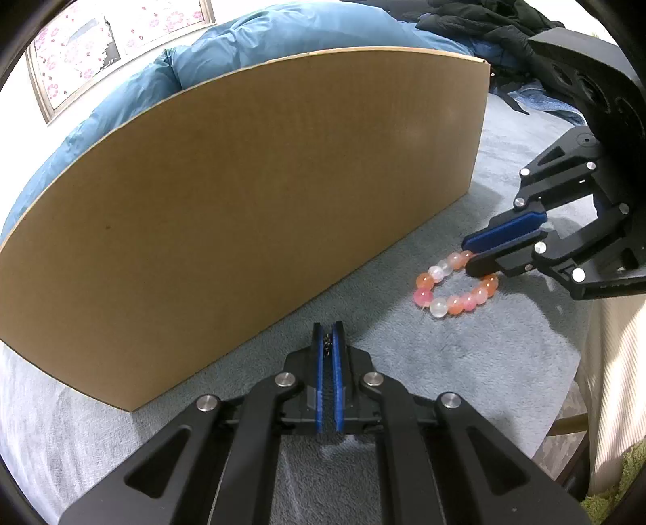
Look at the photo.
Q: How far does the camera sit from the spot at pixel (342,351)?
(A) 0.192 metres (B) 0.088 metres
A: B
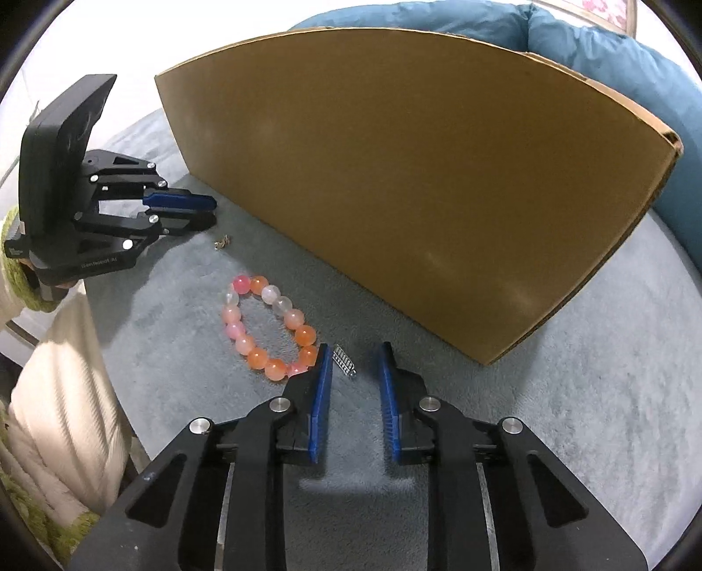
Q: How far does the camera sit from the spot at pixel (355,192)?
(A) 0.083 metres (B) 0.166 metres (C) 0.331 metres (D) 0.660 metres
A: A
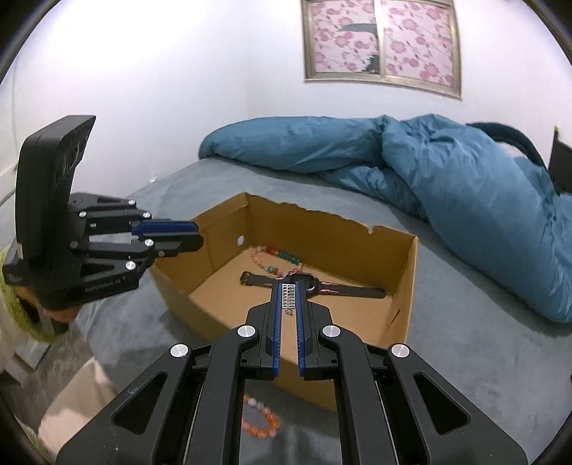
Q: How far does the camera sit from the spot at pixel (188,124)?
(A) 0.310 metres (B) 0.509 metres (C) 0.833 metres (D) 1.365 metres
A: D
